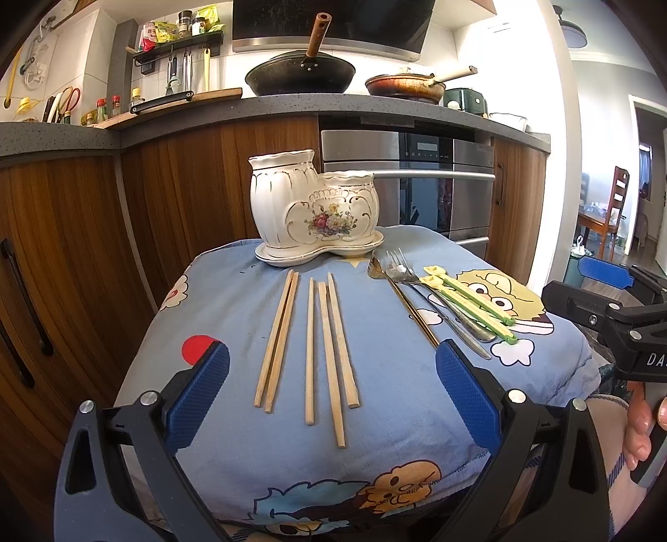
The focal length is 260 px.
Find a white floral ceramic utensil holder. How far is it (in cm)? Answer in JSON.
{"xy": [317, 204], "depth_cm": 31.1}
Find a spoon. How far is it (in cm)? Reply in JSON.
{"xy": [438, 309], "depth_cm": 23.9}
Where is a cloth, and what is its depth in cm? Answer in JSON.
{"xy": [375, 438], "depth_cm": 12.5}
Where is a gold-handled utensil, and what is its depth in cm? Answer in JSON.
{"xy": [411, 307], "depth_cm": 24.3}
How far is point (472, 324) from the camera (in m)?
0.209
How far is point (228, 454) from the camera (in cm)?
11.4
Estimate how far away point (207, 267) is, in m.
0.340
